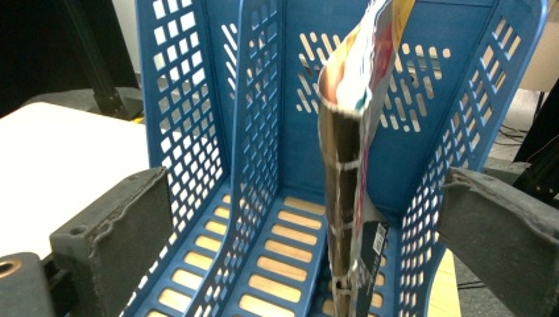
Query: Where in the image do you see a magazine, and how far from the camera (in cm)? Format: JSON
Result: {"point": [359, 99], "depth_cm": 6.6}
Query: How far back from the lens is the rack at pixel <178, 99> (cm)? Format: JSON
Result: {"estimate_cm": 27.7}
